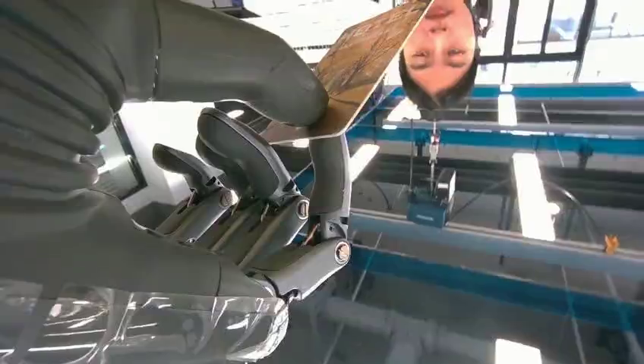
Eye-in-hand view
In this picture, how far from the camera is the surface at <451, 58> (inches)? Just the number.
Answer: 25.4
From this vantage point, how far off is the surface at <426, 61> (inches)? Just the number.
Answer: 25.9
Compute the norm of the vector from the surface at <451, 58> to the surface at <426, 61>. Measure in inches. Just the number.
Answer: 1.9
